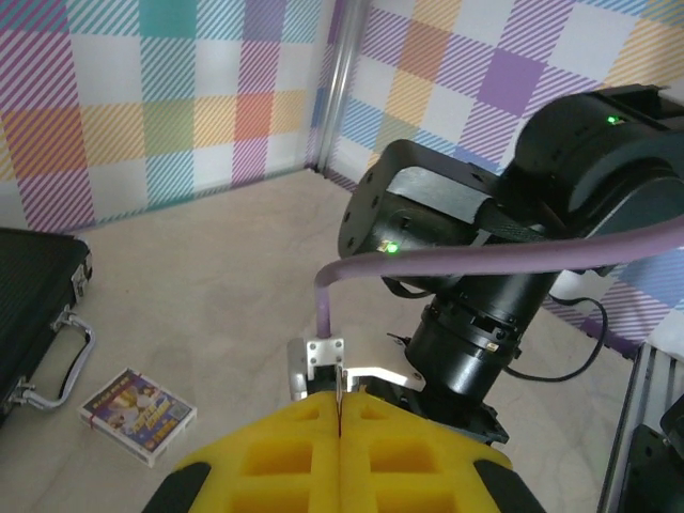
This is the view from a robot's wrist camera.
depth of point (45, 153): 54.5cm
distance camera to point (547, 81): 66.8cm
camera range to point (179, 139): 69.0cm
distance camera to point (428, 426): 7.4cm
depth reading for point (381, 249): 20.7cm
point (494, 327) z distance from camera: 23.3cm
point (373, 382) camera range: 24.7cm
